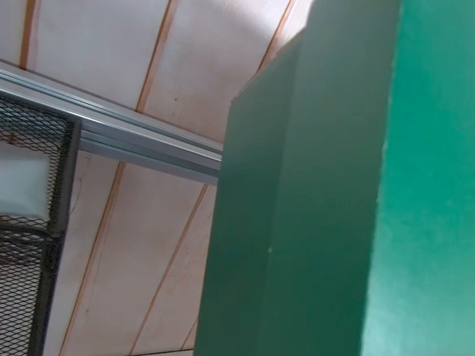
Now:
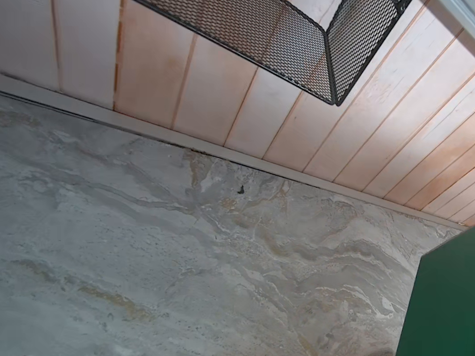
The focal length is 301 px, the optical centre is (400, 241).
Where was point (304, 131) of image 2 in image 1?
[111, 319]
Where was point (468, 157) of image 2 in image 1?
hidden
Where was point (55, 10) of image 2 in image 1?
out of view
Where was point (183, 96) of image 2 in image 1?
out of view
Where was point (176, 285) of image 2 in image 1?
out of view
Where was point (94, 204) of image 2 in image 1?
out of view
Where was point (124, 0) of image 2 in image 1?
out of view
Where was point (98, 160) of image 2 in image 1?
out of view
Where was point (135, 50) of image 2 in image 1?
out of view
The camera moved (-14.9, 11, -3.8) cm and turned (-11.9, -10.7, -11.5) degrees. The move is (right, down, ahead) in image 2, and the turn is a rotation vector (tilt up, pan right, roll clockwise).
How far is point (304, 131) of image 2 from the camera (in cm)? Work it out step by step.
Same point in image 1: (111, 319)
Lens distortion: small, but non-square pixels can throw off triangulation
Depth by eye ≈ 51.6 cm
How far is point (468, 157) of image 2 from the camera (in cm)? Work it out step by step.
Same point in image 1: hidden, so can't triangulate
Depth by eye ≈ 67.0 cm
